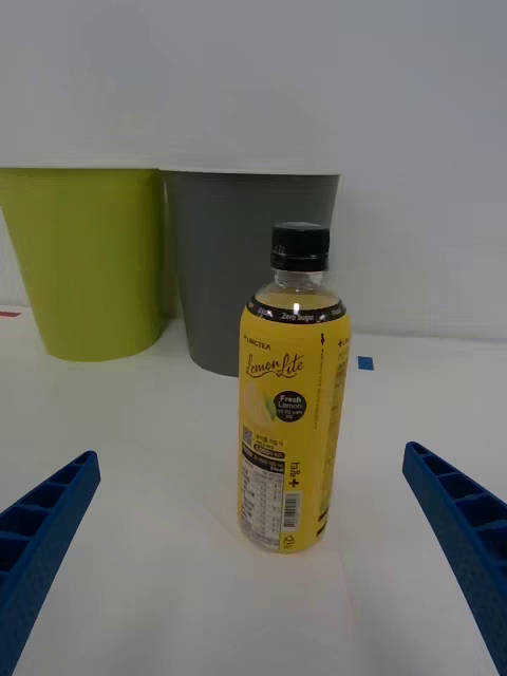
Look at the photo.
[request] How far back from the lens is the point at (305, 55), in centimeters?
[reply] Around 49.8 cm.
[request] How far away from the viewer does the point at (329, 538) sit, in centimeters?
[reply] Depth: 28.1 cm.
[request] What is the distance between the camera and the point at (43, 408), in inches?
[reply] 16.5 in.
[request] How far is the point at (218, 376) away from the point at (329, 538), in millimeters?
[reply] Roughly 247 mm in a straight line.
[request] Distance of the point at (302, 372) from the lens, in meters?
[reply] It's 0.212 m away.
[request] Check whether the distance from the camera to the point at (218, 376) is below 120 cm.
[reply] yep
